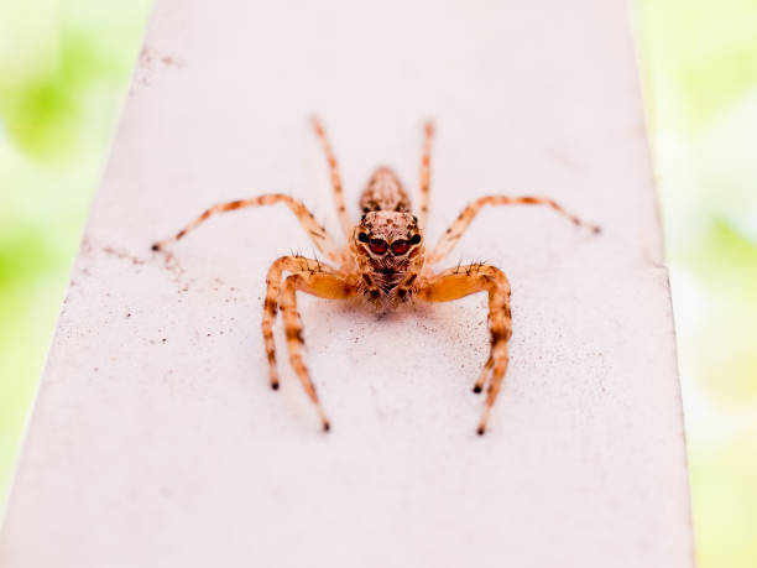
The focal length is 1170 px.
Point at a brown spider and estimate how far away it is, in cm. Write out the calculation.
Location: (382, 264)
Edges: (152, 245), (598, 230)
Span in pixels = √((598 − 152)² + (245 − 230)²) = 446 px
Physical span ≈ 2.0 cm
Distance = focal length × physical span / span in pixels = 1170 × 2.0 / 446 = 5.2 cm
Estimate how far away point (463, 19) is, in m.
0.066
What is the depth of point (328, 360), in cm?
5.1
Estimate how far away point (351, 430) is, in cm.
4.8
